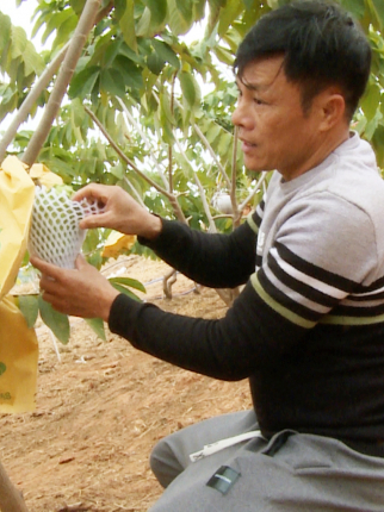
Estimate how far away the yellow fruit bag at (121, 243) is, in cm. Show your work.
Edge pixels: (103, 244), (134, 244)
Actual size ≈ 9.2 cm
Size in the image = 134 − 103 = 31 px
Focal length ≈ 690 px
Depth = focal length × actual size ÷ size in the image = 690 × 9.2 ÷ 31 = 204.8 cm
